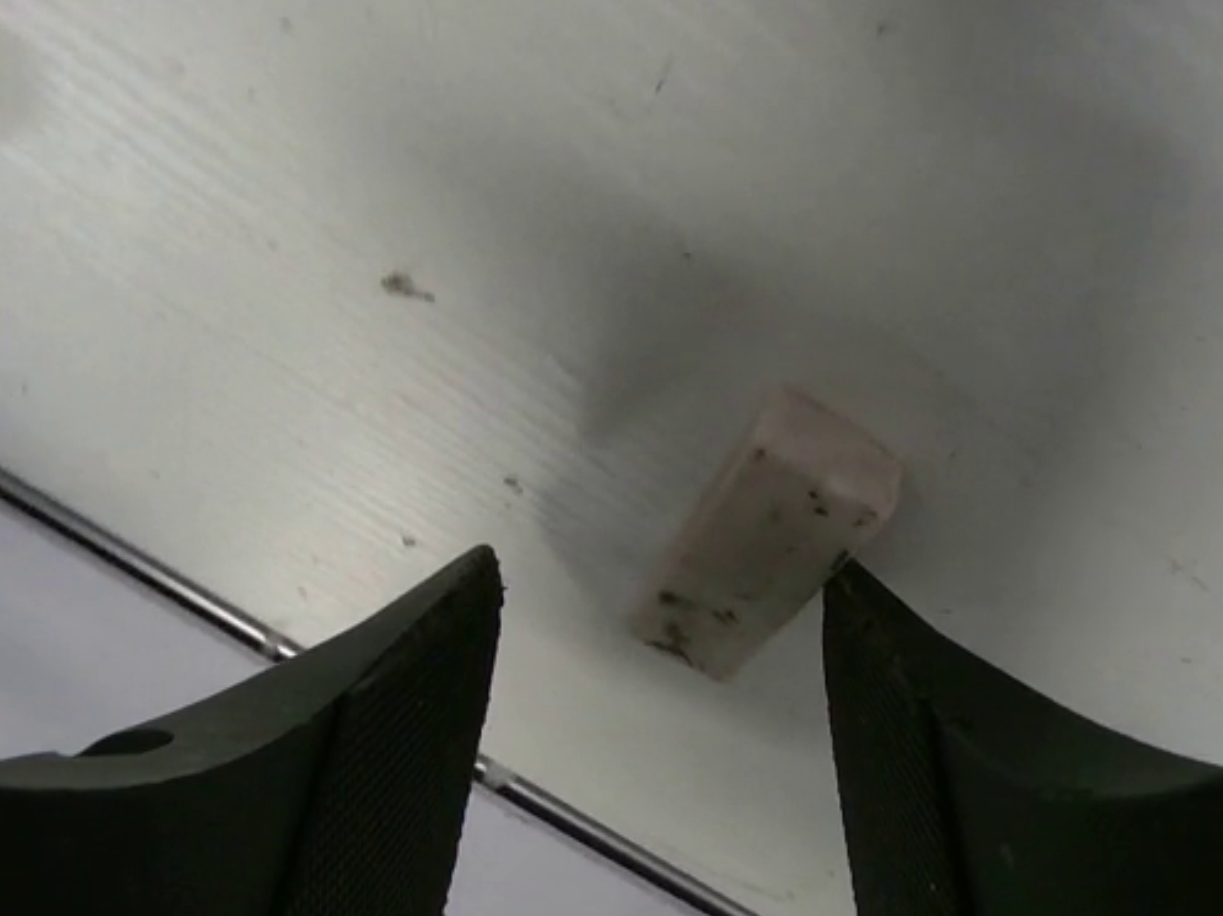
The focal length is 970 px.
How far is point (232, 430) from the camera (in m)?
0.178
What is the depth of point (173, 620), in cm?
24.1
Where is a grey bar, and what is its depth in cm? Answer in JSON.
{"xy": [767, 531], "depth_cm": 13.6}
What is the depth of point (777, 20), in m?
0.096
